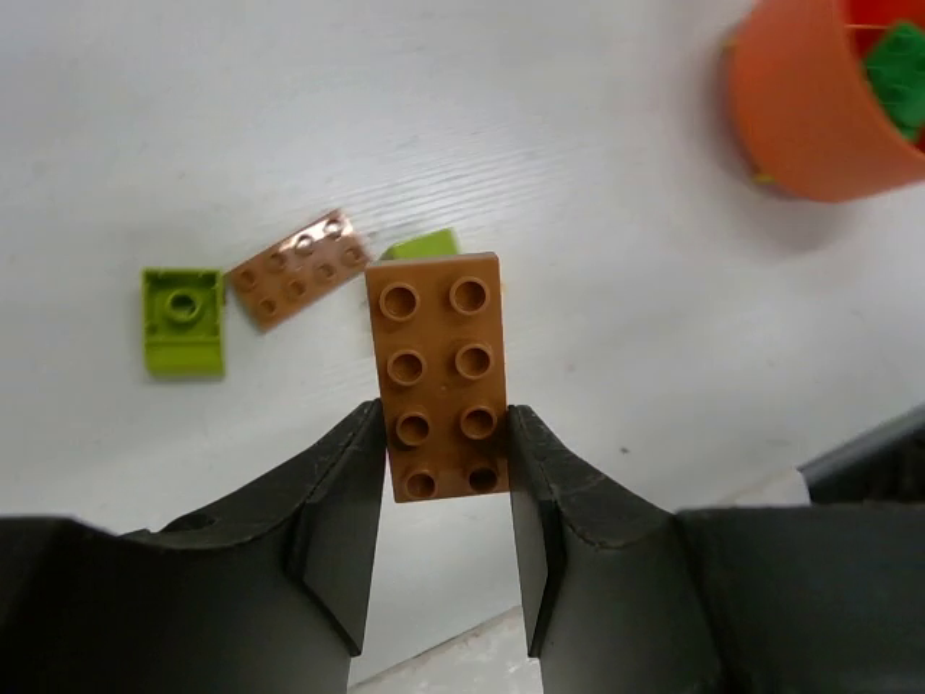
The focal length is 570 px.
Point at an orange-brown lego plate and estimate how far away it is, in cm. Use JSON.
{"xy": [312, 260], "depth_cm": 27.3}
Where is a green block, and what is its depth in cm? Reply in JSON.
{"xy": [184, 300], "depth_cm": 24.7}
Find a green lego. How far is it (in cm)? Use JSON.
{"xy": [893, 64], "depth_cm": 27.7}
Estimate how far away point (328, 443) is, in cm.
11.3
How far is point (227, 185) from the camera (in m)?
0.270
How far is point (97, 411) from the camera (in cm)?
24.9
